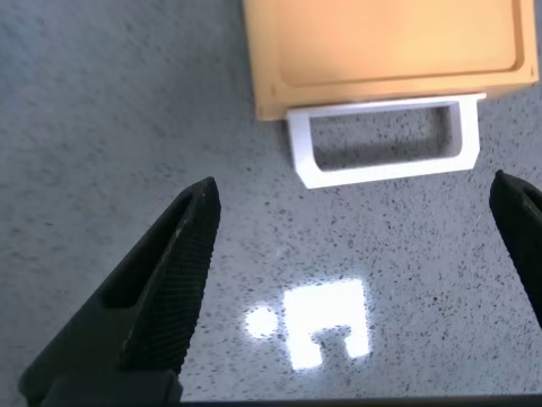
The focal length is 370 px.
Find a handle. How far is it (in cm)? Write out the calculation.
Pixel: (318, 179)
Edges: (293, 149), (477, 132)
Size in the image = sqrt((477 - 293)**2 + (149 - 132)**2) = 185 px
True size ~ 14.5 cm
Distance from the camera = focal length * true size / size in the image = 370 * 14.5 / 185 = 29.0 cm
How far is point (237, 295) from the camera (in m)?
0.301
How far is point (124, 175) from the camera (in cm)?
28.0
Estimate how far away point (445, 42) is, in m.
0.241
